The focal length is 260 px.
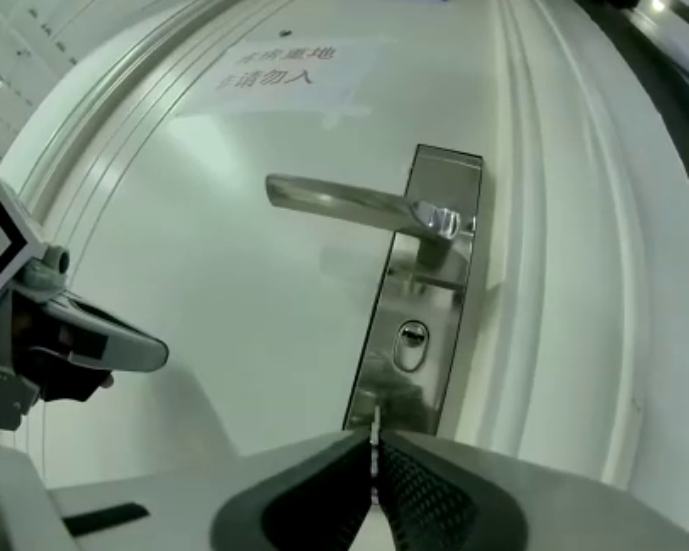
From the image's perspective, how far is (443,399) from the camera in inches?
6.33

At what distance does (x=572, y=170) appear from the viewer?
0.561 feet

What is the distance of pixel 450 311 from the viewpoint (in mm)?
181

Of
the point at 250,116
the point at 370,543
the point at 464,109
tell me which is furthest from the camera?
the point at 250,116

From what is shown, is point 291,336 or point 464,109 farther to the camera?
point 464,109

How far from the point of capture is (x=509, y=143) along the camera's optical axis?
21.1 centimetres

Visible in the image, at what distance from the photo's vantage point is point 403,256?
20.2 centimetres

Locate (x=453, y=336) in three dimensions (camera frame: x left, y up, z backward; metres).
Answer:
(-0.080, -0.044, -0.174)

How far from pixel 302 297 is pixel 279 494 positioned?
16.8cm

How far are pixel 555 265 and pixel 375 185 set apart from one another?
17.2cm

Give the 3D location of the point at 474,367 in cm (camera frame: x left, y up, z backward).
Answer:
(-9.4, -6.6, -16.4)

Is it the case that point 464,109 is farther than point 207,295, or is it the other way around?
point 464,109

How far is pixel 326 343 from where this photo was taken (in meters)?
0.199

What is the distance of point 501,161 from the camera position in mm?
226

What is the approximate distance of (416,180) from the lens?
9.24 inches

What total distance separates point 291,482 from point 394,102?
364 millimetres

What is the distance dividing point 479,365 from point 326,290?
0.438 ft
